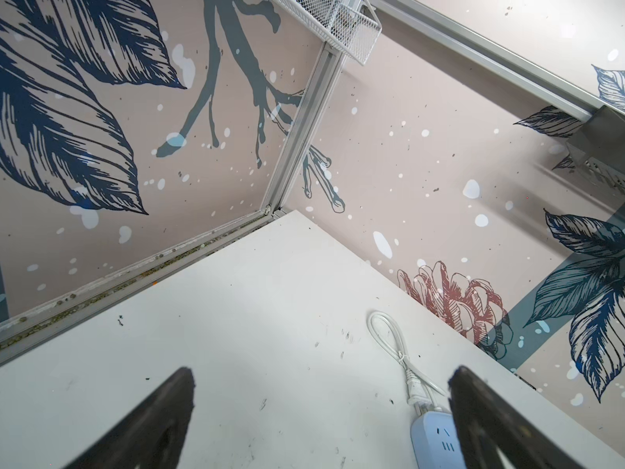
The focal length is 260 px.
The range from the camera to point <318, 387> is 32.7 centimeters.
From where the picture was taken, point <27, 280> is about 27.9 centimeters away.
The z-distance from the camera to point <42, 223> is 26.1 centimeters.
